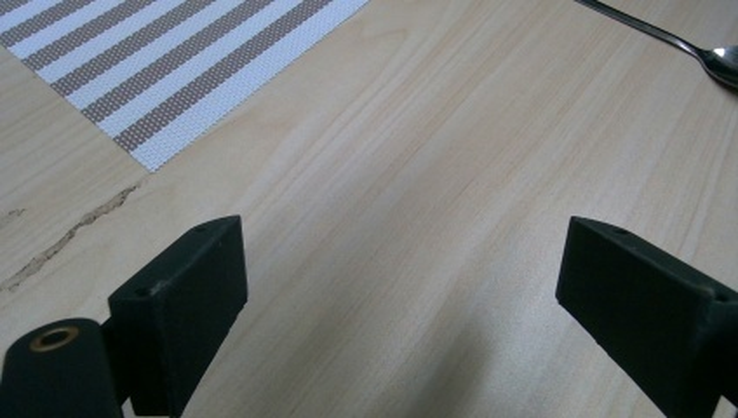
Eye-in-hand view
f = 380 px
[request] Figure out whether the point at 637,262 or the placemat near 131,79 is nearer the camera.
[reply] The point at 637,262, I think.
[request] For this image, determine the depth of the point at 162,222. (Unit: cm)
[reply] It's about 14.1 centimetres away.
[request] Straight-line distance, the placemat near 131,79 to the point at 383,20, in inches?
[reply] Somewhere around 4.9 inches.
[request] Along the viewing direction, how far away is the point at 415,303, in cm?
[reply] 13.2 centimetres.
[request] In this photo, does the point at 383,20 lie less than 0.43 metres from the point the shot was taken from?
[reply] yes
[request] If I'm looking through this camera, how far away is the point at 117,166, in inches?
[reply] The depth is 5.9 inches.
